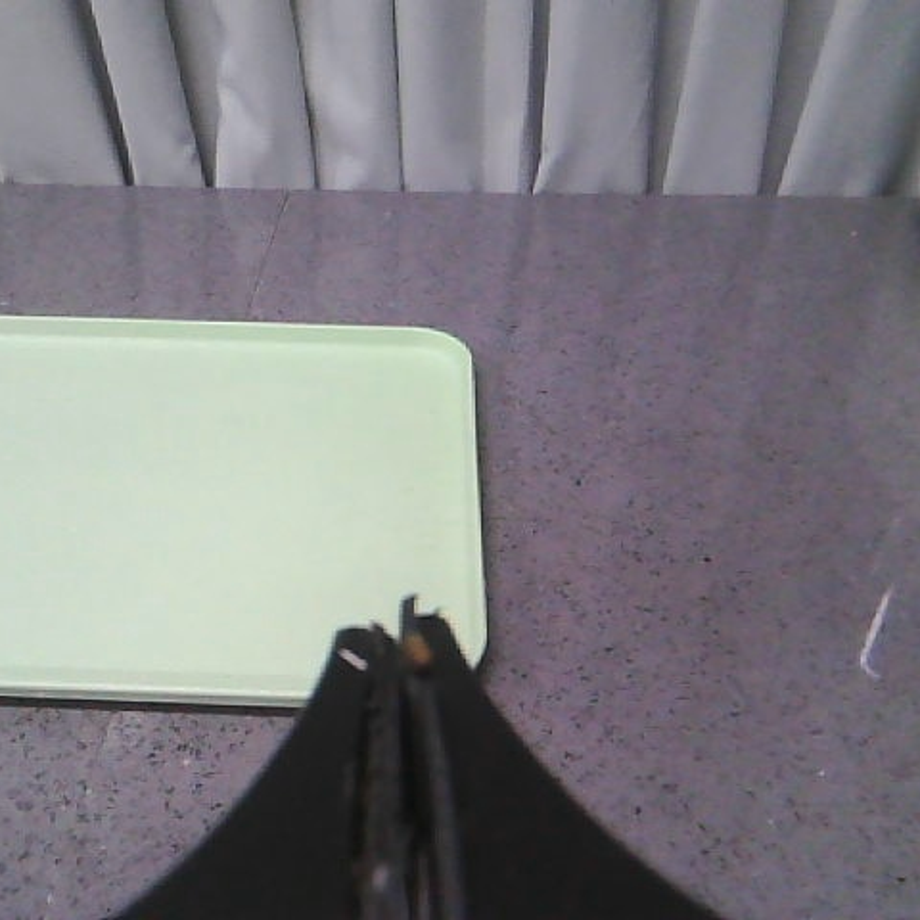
Is the tray at (x=31, y=506) less than 20 inches from where the fingers end?
Answer:
yes
